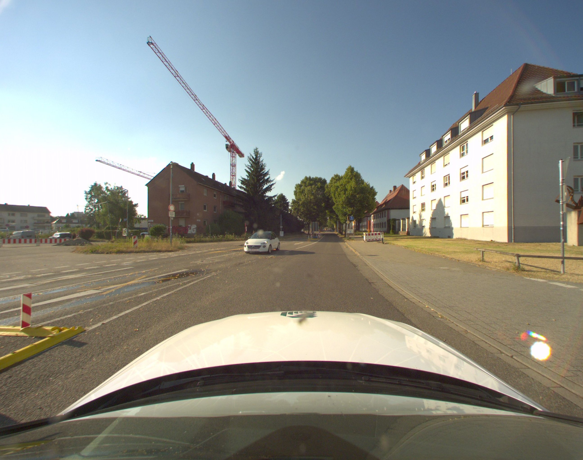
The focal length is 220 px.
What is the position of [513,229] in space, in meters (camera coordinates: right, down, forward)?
(18.67, 0.07, 18.66)

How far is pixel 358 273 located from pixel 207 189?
123ft

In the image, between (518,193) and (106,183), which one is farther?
(106,183)

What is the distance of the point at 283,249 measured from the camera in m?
17.0

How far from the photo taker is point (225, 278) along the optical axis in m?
6.83

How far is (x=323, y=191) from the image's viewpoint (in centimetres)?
6352

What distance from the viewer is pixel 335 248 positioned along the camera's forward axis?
19.6 meters

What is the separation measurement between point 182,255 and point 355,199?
24.0 meters

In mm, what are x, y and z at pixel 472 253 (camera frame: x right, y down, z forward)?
(9711, 1368, 11965)

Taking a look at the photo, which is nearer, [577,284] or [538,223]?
[577,284]

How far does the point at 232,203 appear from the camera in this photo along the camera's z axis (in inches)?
1861

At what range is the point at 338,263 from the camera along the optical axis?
10342mm

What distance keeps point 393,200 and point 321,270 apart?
5860cm

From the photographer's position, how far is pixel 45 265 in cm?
1063

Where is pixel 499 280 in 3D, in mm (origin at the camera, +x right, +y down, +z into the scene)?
(6028, 1512, 6446)

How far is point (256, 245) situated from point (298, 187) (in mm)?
55040

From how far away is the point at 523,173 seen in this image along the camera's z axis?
1864cm

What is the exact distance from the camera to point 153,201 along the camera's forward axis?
37.4 meters

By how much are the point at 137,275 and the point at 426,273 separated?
10.1 metres

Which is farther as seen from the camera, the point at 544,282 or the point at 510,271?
the point at 510,271

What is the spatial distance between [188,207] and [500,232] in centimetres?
4024

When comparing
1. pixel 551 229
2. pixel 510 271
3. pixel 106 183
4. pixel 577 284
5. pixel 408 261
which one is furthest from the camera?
pixel 106 183

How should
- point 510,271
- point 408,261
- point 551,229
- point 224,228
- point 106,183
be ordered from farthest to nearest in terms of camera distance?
point 106,183
point 224,228
point 551,229
point 408,261
point 510,271
